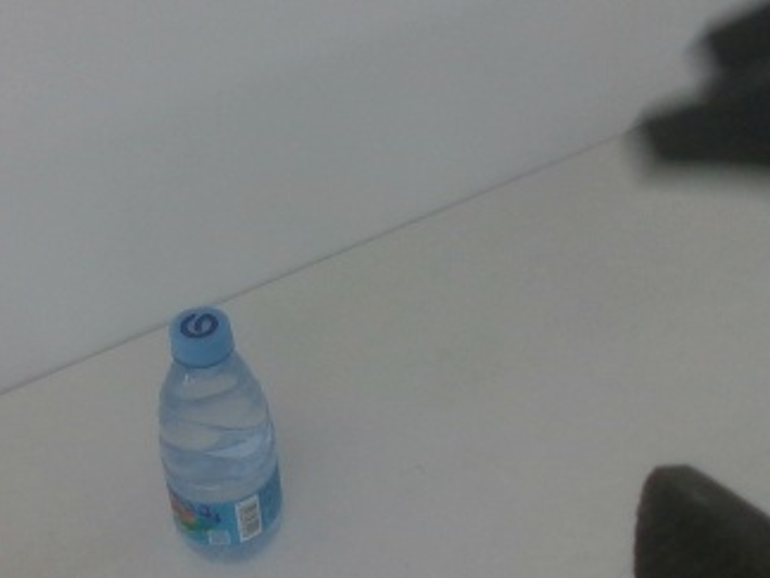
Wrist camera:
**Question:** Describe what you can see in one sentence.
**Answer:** A small clear plastic water bottle with a blue cap and a blue label stands on a plain pale surface near a pale wall, with dark blurry gripper parts at the right edge.

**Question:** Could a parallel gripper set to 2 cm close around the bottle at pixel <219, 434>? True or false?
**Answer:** False.

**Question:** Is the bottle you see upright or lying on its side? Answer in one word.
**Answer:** Upright

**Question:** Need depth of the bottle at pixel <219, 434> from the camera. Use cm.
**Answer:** 55.8 cm.

